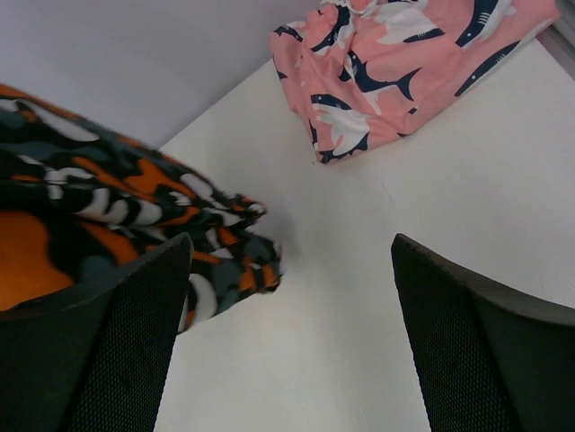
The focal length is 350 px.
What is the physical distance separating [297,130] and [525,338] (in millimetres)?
511

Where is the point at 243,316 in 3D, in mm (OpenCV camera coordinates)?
(-60, 135, 496)

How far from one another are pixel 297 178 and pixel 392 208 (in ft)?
0.506

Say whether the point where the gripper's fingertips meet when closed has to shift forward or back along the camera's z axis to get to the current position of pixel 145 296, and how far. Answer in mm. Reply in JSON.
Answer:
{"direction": "back", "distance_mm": 43}

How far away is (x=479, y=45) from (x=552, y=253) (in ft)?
0.843

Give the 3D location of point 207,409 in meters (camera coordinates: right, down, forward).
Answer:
(-0.109, 0.262, 0.483)

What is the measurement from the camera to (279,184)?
0.534 metres

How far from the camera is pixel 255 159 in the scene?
1.892 feet

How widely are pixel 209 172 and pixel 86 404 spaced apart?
57.2 cm

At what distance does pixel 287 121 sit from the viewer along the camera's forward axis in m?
0.565

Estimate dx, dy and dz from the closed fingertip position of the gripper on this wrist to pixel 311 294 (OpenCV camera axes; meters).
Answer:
(0.034, 0.078, 0.299)

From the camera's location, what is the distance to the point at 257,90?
0.621 m

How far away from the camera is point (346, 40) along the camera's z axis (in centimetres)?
50.1

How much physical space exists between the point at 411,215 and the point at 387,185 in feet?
0.166

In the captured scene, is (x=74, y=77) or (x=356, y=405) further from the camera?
(x=74, y=77)

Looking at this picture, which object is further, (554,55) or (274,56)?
(274,56)

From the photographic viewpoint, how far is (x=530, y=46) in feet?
1.301

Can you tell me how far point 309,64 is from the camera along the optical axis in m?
0.514

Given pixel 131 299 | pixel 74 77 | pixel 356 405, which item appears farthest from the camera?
pixel 74 77

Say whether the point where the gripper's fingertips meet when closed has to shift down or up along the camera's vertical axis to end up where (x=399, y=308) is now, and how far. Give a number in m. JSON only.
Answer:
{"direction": "down", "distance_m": 0.080}

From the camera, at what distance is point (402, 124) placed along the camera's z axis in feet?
1.449

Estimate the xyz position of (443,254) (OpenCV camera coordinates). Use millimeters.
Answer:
(173, 36, 380)

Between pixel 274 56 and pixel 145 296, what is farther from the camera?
pixel 274 56

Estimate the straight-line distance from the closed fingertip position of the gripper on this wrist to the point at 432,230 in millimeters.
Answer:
294

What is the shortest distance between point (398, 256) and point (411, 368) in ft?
0.900

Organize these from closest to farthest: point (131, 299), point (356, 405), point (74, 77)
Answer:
point (131, 299) → point (356, 405) → point (74, 77)

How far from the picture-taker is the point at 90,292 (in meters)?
0.087
